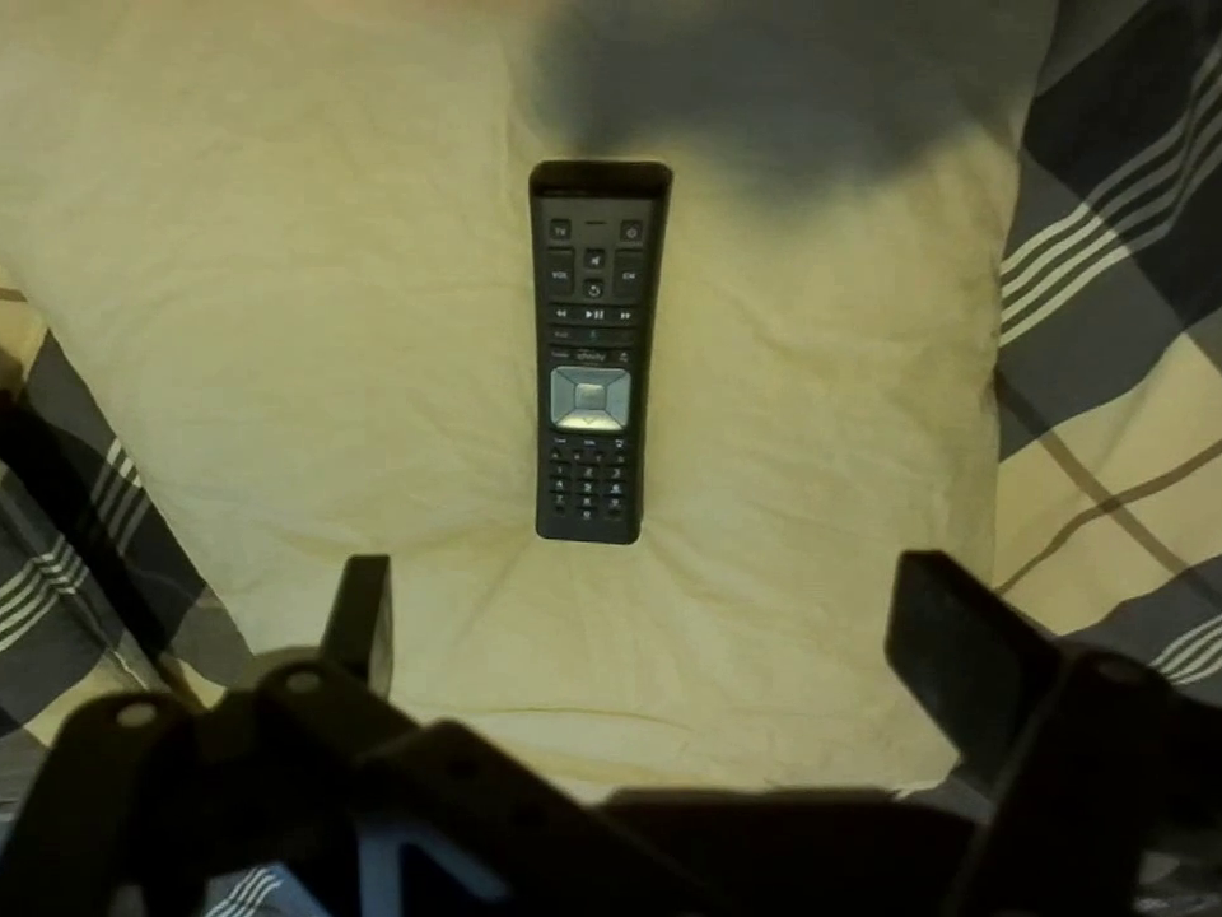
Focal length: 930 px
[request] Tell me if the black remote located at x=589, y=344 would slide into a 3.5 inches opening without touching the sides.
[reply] yes
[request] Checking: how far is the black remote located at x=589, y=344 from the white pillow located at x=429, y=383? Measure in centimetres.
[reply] 8.3 centimetres
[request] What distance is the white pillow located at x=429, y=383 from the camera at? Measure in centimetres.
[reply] 41.5 centimetres
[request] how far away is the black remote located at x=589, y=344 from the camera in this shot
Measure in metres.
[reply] 0.365 metres
